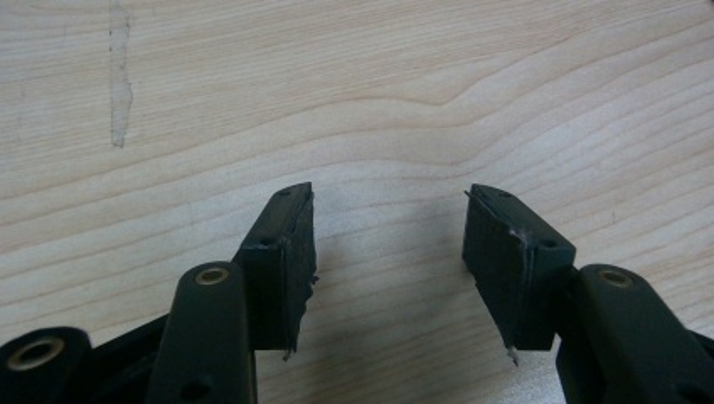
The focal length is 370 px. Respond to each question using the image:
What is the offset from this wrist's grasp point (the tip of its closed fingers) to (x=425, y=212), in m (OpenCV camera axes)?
(0.014, -0.004, 0.012)

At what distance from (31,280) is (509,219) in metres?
0.16

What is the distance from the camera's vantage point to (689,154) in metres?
0.13

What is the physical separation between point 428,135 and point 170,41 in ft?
0.40

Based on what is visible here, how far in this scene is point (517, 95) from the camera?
141 millimetres

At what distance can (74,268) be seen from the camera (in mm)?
127

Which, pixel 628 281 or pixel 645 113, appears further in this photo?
pixel 645 113

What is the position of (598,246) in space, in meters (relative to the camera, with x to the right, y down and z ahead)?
(0.079, 0.014, 0.119)

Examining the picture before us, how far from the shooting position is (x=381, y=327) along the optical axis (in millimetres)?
114

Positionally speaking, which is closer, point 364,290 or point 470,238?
point 470,238

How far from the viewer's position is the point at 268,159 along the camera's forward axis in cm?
13.8

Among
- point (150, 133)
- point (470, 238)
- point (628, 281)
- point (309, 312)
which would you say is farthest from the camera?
point (150, 133)

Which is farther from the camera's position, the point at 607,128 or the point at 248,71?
the point at 248,71

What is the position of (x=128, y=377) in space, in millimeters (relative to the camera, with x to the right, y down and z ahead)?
(-40, 30, 63)

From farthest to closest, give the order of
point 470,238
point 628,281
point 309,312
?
point 309,312 > point 470,238 > point 628,281

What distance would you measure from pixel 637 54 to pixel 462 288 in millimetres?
120

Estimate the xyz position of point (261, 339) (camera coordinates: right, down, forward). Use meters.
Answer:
(-0.020, 0.029, 0.078)

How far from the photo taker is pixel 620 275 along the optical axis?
0.223ft

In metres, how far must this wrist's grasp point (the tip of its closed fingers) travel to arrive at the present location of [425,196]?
0.02

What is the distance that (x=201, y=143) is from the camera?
142 mm

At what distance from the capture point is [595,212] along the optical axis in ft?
0.40

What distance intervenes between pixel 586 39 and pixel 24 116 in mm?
235

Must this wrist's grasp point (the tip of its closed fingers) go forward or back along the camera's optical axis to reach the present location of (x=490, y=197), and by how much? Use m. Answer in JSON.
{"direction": "back", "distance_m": 0.022}

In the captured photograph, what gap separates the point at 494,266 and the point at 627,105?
10.2 cm

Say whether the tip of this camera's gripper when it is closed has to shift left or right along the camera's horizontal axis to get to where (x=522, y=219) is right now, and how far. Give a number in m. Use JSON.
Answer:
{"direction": "right", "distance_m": 0.027}

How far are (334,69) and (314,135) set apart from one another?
0.03 metres

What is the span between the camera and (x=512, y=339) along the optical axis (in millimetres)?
77
